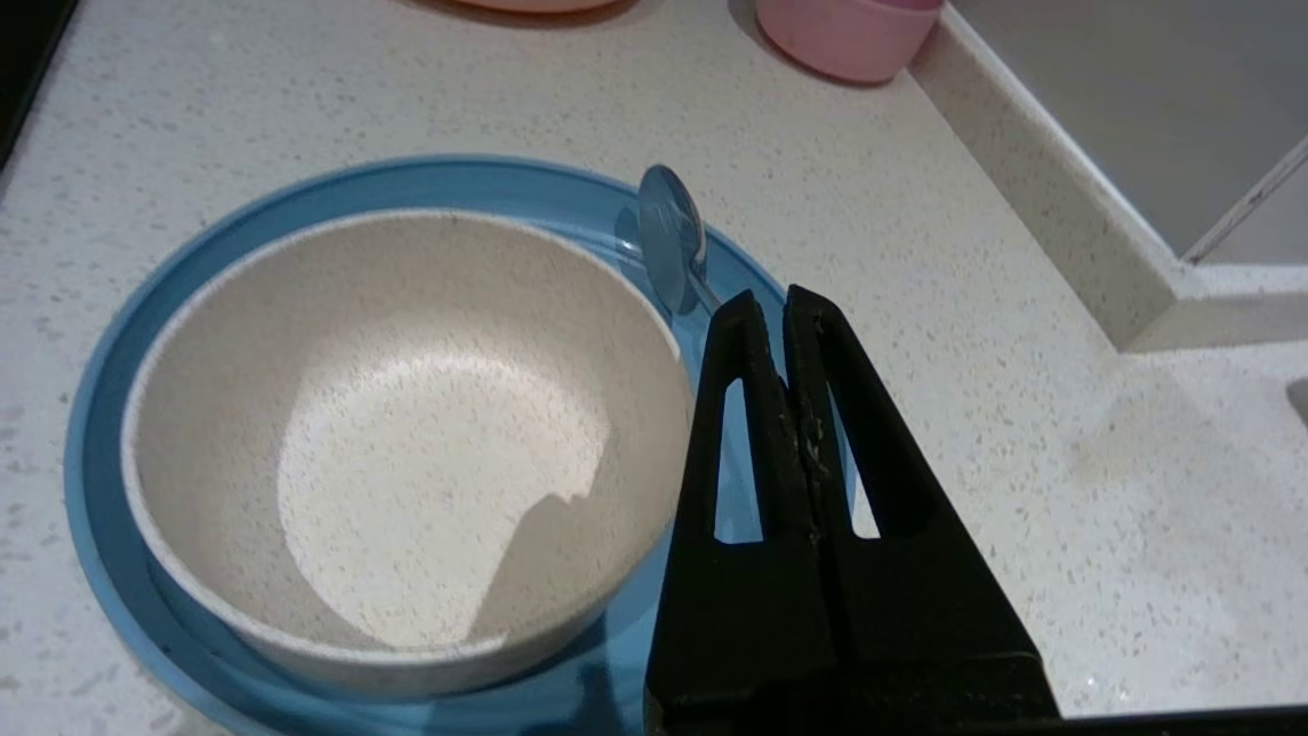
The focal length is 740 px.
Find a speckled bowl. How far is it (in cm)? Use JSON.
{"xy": [408, 415], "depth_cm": 21.3}
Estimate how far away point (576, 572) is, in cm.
19.7
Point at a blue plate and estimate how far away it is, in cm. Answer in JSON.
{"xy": [576, 701], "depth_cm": 16.6}
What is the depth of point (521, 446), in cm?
21.8
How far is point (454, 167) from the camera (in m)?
0.260
